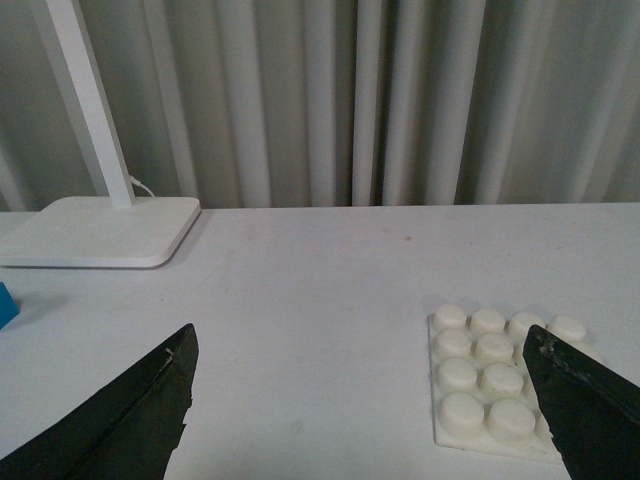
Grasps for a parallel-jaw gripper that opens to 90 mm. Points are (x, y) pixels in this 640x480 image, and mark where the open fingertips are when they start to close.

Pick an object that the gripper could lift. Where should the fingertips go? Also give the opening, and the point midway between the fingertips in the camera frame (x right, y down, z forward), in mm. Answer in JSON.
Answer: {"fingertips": [[563, 353], [574, 314]], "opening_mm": 58, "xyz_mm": [215, 76, 341]}

